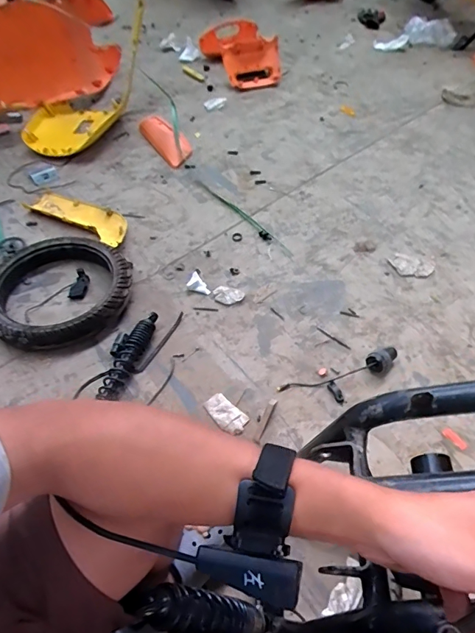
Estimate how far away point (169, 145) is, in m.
1.389
